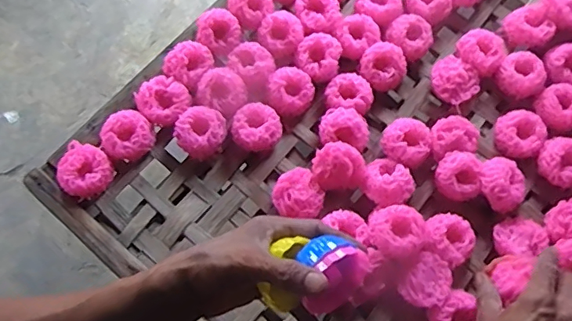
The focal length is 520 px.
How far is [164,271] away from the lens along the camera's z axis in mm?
407

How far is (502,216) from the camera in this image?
0.55m

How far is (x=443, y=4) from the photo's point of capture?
0.60 metres

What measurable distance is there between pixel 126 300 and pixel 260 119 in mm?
235

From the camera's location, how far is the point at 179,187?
21.93 inches

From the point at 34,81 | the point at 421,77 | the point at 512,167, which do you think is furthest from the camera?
the point at 34,81

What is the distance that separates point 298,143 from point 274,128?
0.04 meters

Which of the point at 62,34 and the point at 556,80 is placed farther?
the point at 62,34

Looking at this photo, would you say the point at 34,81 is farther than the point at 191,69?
Yes

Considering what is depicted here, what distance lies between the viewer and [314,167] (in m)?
0.55

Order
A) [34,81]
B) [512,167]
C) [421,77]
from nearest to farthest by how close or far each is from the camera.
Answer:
[512,167] < [421,77] < [34,81]

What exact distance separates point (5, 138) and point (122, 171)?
3.958 ft

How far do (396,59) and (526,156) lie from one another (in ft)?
0.57

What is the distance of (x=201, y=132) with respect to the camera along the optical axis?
552 mm

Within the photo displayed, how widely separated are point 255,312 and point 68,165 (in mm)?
239

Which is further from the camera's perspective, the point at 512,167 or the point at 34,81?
the point at 34,81

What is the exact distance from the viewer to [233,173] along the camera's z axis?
566mm

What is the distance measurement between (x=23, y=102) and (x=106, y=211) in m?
1.22

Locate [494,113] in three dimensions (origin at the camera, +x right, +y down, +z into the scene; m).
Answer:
(0.237, -0.053, 0.595)

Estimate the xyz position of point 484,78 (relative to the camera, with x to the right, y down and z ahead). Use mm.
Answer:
(226, -93, 595)

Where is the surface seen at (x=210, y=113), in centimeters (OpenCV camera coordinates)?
(-8.1, -5.0, 55.8)

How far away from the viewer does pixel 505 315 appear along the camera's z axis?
438 mm

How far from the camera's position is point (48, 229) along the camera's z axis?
4.679 feet
